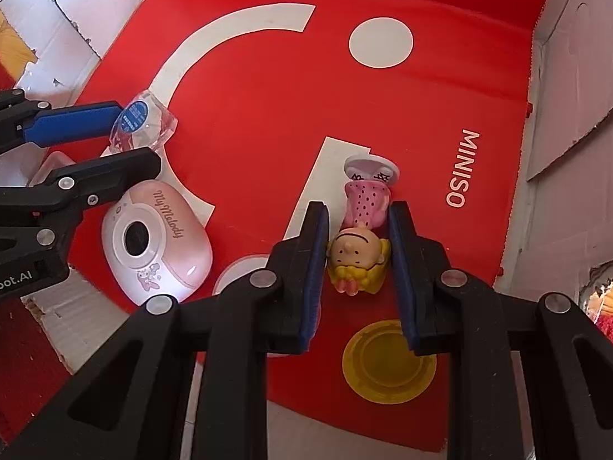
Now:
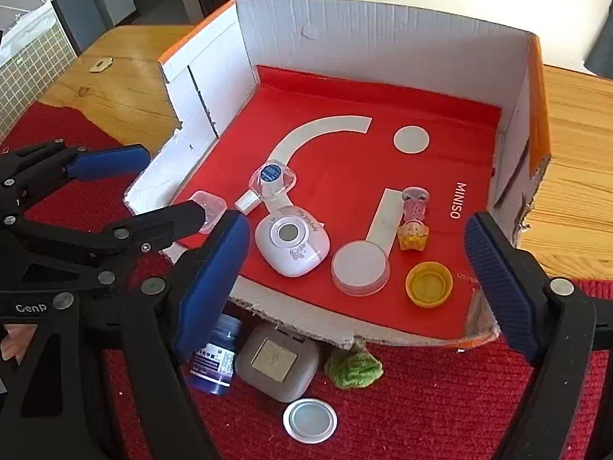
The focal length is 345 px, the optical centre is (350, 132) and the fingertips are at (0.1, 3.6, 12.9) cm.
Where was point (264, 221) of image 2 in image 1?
[111, 210]
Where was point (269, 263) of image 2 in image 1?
[123, 284]
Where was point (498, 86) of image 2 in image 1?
out of view
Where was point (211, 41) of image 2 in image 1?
out of view
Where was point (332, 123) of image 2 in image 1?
[249, 19]
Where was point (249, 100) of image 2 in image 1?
out of view
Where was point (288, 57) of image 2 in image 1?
out of view
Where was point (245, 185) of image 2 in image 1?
[106, 139]
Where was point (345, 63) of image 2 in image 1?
out of view
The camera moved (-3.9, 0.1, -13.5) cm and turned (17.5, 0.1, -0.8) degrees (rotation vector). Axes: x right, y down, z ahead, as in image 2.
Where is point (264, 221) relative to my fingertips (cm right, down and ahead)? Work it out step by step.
Same point in image 1: (111, 210)
Lens distortion: too large to triangulate
Depth ≈ 23.9 cm
Right of the camera ≈ -6.3 cm
Down from the camera ≈ 6.4 cm
From the fingertips = (right, down, depth) - fingertips = (-6.3, 6.4, 23.9) - (0.1, 3.6, 12.9) = (-6.4, 2.8, 11.0) cm
Would the fingertips close on that exact spot? no
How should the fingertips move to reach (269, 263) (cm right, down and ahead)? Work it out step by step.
Same point in image 1: (123, 284)
Lens distortion: too large to triangulate
Depth ≈ 22.6 cm
Right of the camera ≈ -5.7 cm
Down from the camera ≈ 9.2 cm
From the fingertips = (right, down, depth) - fingertips = (-5.7, 9.2, 22.6) - (0.1, 3.6, 12.9) = (-5.8, 5.6, 9.7) cm
Would the fingertips close on that exact spot? no
